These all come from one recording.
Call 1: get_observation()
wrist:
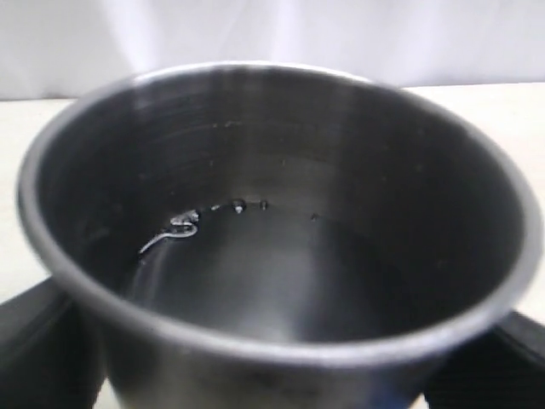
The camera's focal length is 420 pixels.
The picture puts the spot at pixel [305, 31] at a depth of 418mm.
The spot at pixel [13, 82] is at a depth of 370mm.
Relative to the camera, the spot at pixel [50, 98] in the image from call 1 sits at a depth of 387mm.
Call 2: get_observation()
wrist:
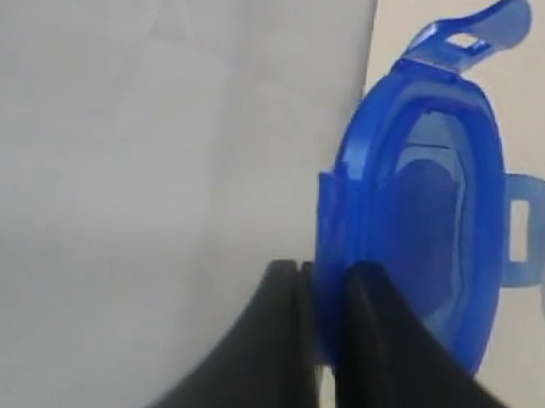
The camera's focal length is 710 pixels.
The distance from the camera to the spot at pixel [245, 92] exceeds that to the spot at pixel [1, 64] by 72mm.
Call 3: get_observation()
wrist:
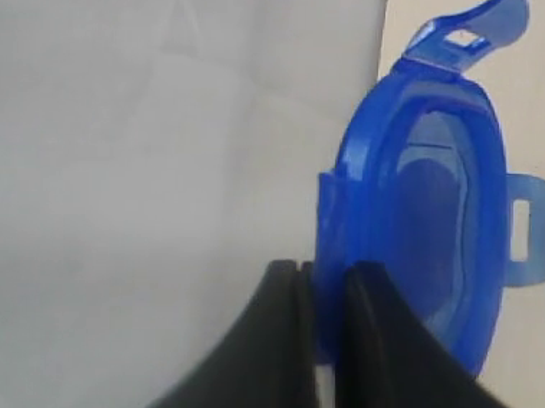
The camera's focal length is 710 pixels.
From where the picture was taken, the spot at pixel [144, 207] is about 468mm away.
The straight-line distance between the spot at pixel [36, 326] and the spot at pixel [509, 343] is 277mm.
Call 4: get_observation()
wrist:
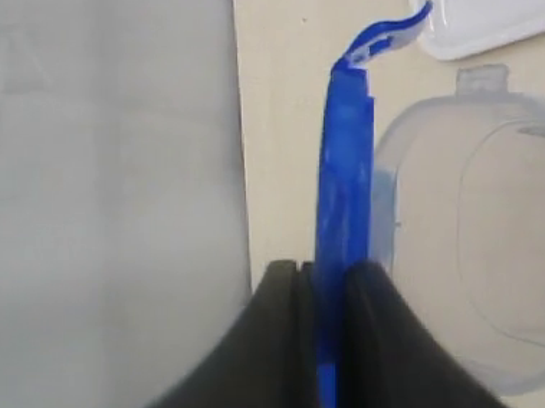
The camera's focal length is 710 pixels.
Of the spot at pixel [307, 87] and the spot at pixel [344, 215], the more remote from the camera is the spot at pixel [307, 87].
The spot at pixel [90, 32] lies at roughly 516mm from the camera.
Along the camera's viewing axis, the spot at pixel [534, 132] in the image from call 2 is 398mm out.
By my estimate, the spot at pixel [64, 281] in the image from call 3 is 445mm from the camera.
